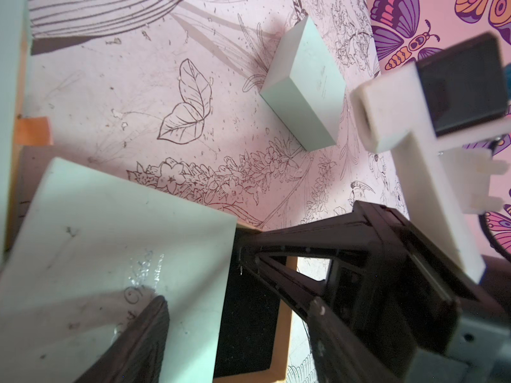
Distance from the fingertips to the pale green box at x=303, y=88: 7 inches.
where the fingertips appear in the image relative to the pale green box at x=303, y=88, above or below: Below.
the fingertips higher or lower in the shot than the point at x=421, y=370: Higher.
